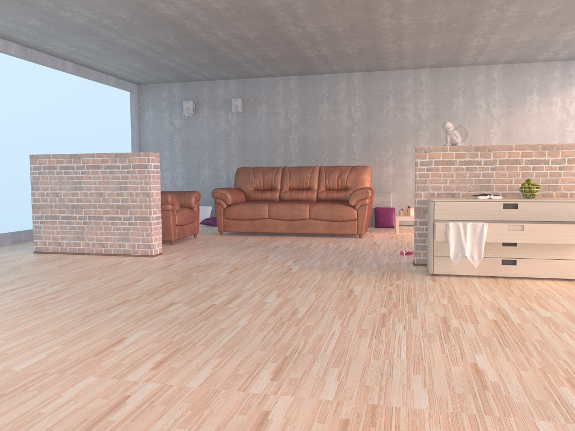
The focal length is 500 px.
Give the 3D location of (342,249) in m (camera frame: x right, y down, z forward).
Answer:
(0.61, 0.37, 5.48)

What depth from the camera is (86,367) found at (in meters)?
2.10

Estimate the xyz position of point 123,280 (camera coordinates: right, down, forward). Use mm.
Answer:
(-1276, 510, 3881)

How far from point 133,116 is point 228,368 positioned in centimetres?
764

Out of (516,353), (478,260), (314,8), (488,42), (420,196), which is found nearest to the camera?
(516,353)

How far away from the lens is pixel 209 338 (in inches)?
97.5

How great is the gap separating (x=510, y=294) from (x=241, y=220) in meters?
4.11

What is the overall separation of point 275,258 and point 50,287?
205 centimetres

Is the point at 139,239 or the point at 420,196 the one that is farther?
the point at 139,239

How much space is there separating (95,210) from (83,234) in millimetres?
295

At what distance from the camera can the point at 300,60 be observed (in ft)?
23.5

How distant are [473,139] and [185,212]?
4.53 m

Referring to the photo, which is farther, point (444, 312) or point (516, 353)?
point (444, 312)

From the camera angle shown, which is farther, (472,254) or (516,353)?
(472,254)

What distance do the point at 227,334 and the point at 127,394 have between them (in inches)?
29.6

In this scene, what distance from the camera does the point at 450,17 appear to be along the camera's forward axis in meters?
5.27

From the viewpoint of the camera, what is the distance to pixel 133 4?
4794mm

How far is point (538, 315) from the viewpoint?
2.83 meters

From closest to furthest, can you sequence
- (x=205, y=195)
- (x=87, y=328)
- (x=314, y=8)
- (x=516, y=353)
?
(x=516, y=353)
(x=87, y=328)
(x=314, y=8)
(x=205, y=195)

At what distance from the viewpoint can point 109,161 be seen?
5075 millimetres

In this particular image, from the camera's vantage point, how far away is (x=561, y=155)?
4.10 metres

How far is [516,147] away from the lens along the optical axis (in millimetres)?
4173

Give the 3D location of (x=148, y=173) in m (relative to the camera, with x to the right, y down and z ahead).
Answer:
(-1.39, -0.42, 4.98)
